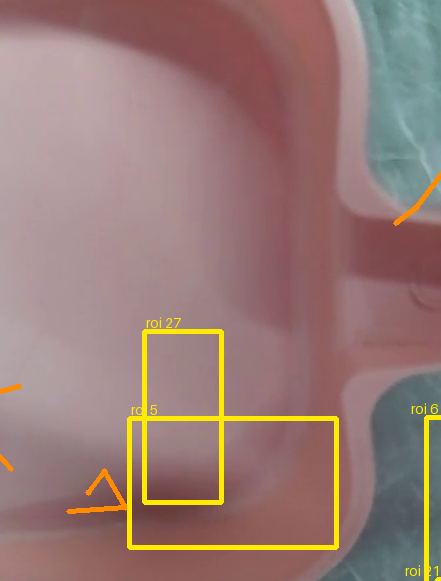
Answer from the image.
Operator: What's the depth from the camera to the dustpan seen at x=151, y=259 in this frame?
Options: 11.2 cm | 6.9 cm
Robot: 11.2 cm
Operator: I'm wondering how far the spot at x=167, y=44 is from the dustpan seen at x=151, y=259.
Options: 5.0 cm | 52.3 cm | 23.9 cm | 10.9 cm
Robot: 5.0 cm
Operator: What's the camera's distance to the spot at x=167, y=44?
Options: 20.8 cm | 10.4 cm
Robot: 10.4 cm
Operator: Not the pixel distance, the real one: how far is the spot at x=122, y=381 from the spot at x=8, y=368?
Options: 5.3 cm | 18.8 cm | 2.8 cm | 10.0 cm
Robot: 2.8 cm
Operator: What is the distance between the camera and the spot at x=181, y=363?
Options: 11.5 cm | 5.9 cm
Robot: 11.5 cm
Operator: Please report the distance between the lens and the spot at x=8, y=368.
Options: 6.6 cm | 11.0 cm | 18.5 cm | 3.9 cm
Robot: 11.0 cm
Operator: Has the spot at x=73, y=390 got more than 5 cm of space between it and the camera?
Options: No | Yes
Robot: Yes
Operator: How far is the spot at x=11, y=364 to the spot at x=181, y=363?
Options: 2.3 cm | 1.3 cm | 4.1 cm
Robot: 4.1 cm
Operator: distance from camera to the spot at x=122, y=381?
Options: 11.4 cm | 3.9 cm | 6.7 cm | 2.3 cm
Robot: 11.4 cm
